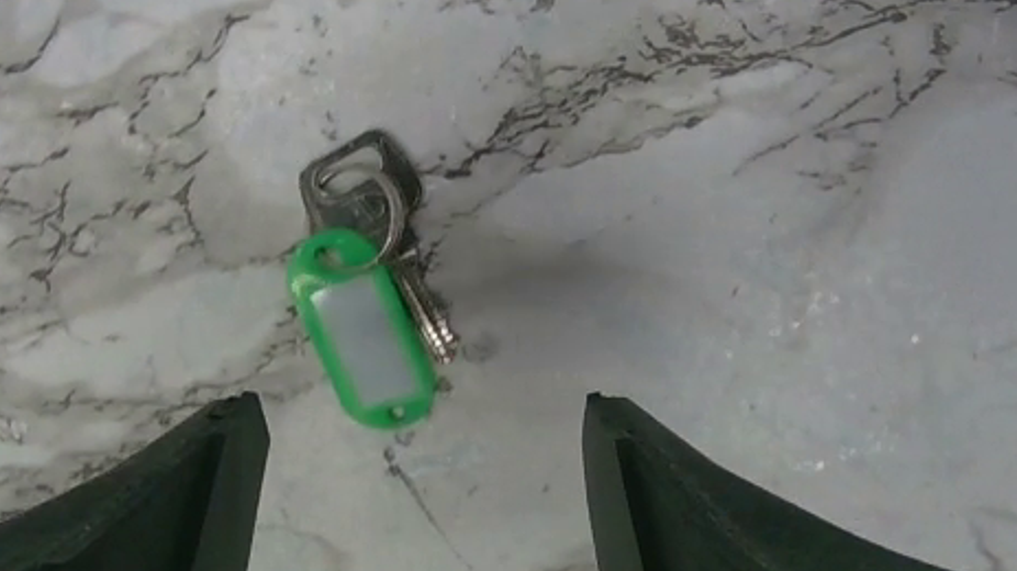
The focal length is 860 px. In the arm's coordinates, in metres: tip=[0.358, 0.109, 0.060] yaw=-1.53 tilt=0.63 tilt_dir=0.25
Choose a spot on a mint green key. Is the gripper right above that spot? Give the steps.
Mint green key: pixel (350, 306)
Spot straight below the gripper: (457, 345)
Offset right in the image ≈ -0.023 m
Offset up in the image ≈ 0.009 m
Image right, in the arm's axes = (cos(yaw), sin(yaw)) = (cos(-1.53), sin(-1.53)) = (0.041, -0.999)
Image up, in the arm's axes = (-sin(yaw), cos(yaw)) = (0.999, 0.041)
Move = offset right × image right + offset up × image up = -0.023 × (0.041, -0.999) + 0.009 × (0.999, 0.041) = (0.008, 0.023) m
Goal = tip + move = (0.358, 0.109) + (0.008, 0.023) = (0.366, 0.132) m
Distance to move = √(0.008² + 0.023²) = 0.024 m
Lined up (within 0.02 m)? 0.024 ≥ 0.02, so no
